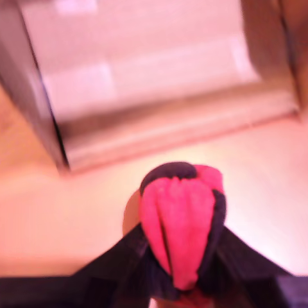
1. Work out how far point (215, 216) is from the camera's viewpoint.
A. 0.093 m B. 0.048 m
A.
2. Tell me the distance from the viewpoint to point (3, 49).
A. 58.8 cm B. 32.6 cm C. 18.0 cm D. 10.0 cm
D.
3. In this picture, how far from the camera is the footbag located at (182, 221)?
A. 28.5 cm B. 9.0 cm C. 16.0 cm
B.
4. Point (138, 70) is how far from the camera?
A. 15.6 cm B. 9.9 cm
A.
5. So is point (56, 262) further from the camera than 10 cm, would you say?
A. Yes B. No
A.
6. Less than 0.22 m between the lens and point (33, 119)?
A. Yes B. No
A.
